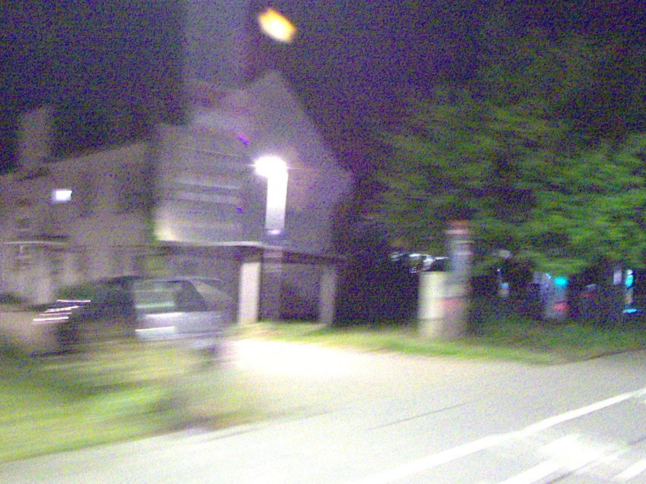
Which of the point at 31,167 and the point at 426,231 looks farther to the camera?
the point at 31,167

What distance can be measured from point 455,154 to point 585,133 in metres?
3.37

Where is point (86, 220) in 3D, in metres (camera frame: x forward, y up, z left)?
(22.45, 0.83, 9.14)

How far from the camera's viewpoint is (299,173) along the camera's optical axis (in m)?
24.4

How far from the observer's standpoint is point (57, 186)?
2420 centimetres

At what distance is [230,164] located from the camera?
2149cm

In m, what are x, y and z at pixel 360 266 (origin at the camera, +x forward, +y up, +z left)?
(26.29, -1.03, -1.49)

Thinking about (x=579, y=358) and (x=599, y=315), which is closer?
(x=579, y=358)

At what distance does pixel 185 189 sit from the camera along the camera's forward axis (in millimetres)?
19909

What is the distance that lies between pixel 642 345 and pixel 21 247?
78.0ft

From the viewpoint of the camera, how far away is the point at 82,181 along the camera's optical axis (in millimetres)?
23018

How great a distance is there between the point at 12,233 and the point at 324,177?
14779 millimetres

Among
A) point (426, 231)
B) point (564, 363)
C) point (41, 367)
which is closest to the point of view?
point (41, 367)

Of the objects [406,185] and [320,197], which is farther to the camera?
[320,197]

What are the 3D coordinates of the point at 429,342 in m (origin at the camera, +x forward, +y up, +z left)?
(11.90, -1.86, -2.00)

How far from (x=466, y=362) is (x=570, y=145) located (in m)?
6.85

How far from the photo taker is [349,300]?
2555 centimetres

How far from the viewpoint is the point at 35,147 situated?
25170mm

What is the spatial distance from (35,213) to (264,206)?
10.2 metres

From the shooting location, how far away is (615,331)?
48.7 ft

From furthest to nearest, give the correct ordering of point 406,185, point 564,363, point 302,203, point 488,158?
point 302,203
point 406,185
point 488,158
point 564,363

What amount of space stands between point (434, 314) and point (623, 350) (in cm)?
366

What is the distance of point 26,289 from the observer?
24.7 metres
